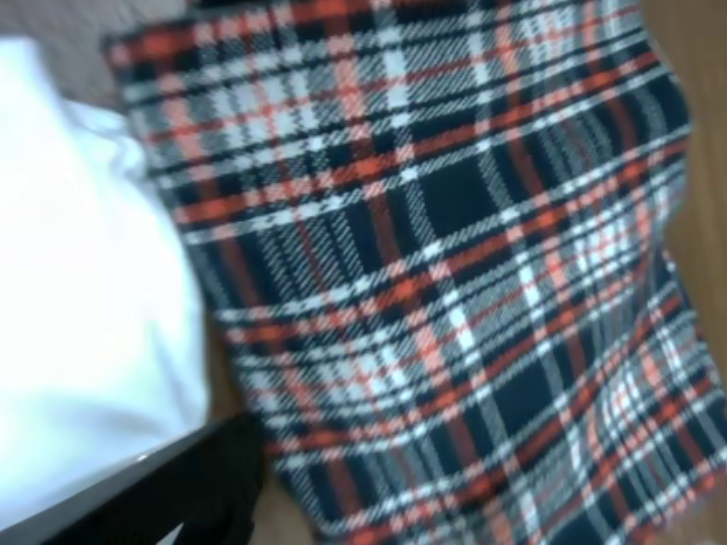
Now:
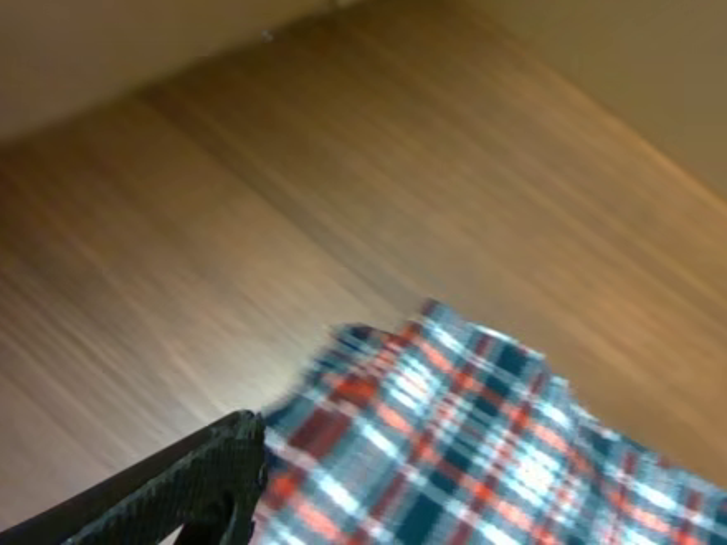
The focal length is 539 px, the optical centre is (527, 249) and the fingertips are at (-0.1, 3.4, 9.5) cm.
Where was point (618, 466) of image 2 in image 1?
[661, 306]
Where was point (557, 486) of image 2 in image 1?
[613, 279]
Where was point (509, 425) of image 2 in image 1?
[620, 176]
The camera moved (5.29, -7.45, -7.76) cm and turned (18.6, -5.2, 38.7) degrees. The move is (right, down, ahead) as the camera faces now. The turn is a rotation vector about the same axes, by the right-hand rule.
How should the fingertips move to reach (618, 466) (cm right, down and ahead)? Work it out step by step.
In image 1: (661, 306)
Lens distortion: small
Without the rotation = (661, 306) rotated by (-18.6, 5.2, -38.7) degrees = (788, 359)
Disparity in x = 788 - 618 = 170 px
Pixels from centre = 788 - 527 = 261 px
Depth = (focal length × move right - pixels from centre × move ahead) / disparity = (539 × 5.29 - 261 × (-7.76)) / 170 = (2851.31 - (-2025.36)) / 170 = 4876.67 / 170 = 28.7 cm
Right of the camera ≈ 4.9 cm
Down from the camera ≈ 11.7 cm
Offset = (right, down, depth) - fingertips = (4.9, 11.7, 28.7) - (-0.1, 3.4, 9.5) = (5.0, 8.3, 19.2) cm
Between the fingers? no
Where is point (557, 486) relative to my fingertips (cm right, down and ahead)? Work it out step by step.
In image 1: (613, 279)
Lens distortion: small
Without the rotation = (613, 279) rotated by (-18.6, 5.2, -38.7) degrees = (726, 368)
Disparity in x = 726 - 557 = 169 px
Pixels from centre = 726 - 527 = 199 px
Depth = (focal length × move right - pixels from centre × move ahead) / disparity = (539 × 5.29 - 199 × (-7.76)) / 169 = (2851.31 - (-1544.24)) / 169 = 4395.55 / 169 = 26.0 cm
Right of the camera = (x - centre x) × depth / focal length = (557 - 527) × 26.0 / 539 = 1.4 cm
Down from the camera = (y - centre y) × depth / focal length = (486 - 249) × 26.0 / 539 = 11.4 cm
Offset = (right, down, depth) - fingertips = (1.4, 11.4, 26.0) - (-0.1, 3.4, 9.5) = (1.5, 8.0, 16.5) cm
Between the fingers? no
